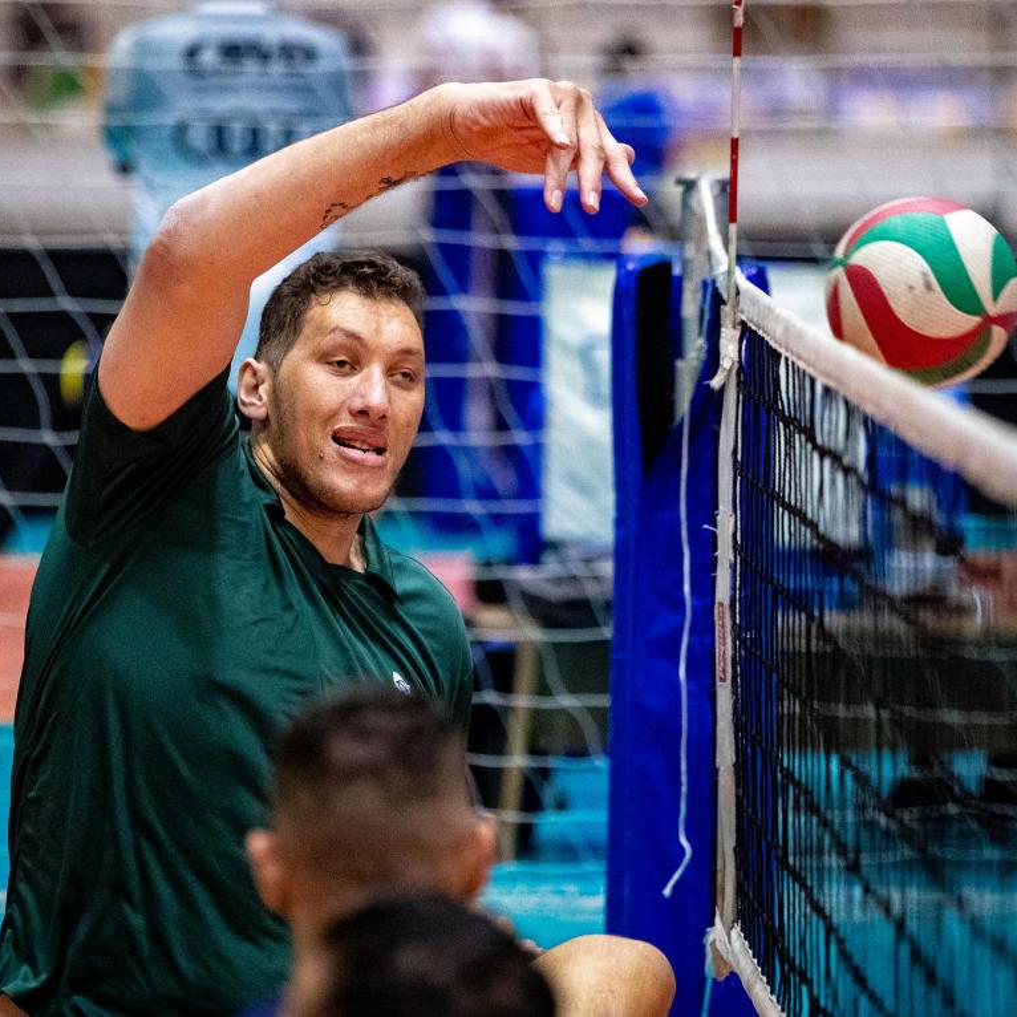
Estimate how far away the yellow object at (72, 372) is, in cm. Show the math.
Opposite edges: (79, 339), (71, 405)
Real span ~ 28.3 cm
Span in the image = sqrt((79 - 71)**2 + (405 - 339)**2) = 66 px
Focal length ~ 3470 px
Distance from the camera = focal length * real span / span in the image = 3470 * 28.3 / 66 = 1487.9 cm
